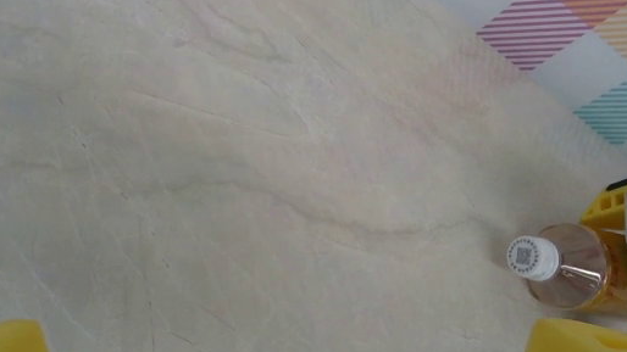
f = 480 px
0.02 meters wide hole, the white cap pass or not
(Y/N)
N.
